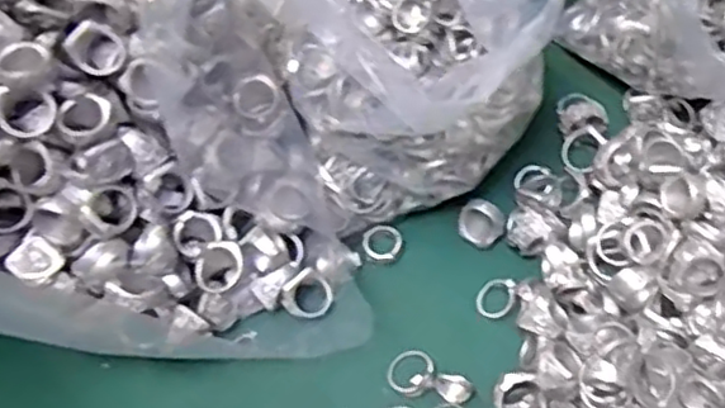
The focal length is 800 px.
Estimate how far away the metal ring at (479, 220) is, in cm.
45.1
